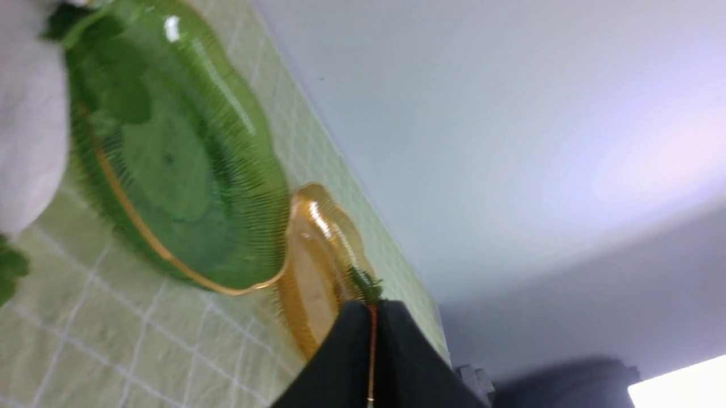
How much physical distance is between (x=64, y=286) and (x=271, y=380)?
0.206 meters

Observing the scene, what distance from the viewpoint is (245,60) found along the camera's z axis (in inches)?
25.19

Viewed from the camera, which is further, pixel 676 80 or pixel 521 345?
pixel 521 345

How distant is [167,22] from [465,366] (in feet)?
4.081

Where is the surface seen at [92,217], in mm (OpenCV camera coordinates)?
(-168, 4, 317)

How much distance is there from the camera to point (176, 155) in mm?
426

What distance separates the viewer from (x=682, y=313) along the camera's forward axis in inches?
52.77

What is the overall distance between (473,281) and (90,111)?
103.2 centimetres

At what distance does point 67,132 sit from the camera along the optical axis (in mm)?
257

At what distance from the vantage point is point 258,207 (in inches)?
19.13

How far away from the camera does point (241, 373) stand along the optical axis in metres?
0.404

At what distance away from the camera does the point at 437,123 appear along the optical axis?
0.887 metres

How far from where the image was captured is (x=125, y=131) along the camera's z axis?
1.227 ft

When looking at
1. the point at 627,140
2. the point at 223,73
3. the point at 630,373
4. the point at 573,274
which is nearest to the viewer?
the point at 223,73

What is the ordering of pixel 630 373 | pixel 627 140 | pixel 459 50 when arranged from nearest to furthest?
1. pixel 459 50
2. pixel 627 140
3. pixel 630 373

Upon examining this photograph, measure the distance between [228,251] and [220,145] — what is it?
11.0 cm

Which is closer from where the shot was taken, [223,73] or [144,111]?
[144,111]

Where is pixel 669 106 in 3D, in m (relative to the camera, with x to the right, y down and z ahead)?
(0.521, -0.179, 0.881)

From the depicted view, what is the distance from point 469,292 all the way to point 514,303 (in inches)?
5.14

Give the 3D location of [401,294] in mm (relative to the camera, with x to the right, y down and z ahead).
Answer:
(70, 163, 993)

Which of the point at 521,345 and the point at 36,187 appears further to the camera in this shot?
the point at 521,345

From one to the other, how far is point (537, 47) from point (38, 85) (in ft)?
2.371

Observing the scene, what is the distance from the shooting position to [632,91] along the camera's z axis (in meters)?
0.858
